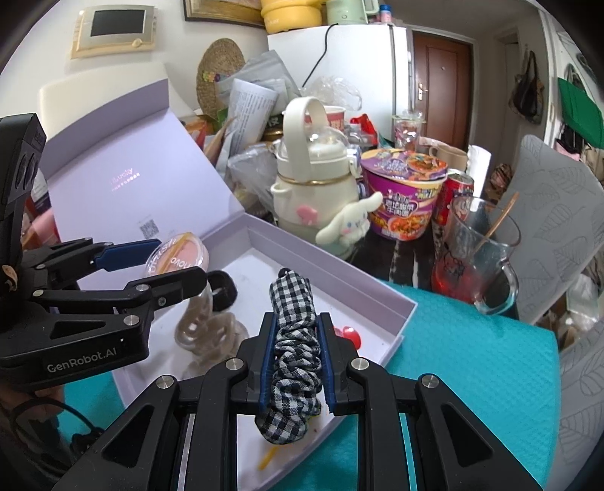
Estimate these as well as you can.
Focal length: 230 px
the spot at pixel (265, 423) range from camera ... 7.2 centimeters
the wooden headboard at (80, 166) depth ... no wooden headboard in view
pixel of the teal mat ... (472, 363)
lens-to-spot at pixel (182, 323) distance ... 17.6 centimeters
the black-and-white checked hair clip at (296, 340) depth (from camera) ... 9.9 centimeters
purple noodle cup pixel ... (404, 193)
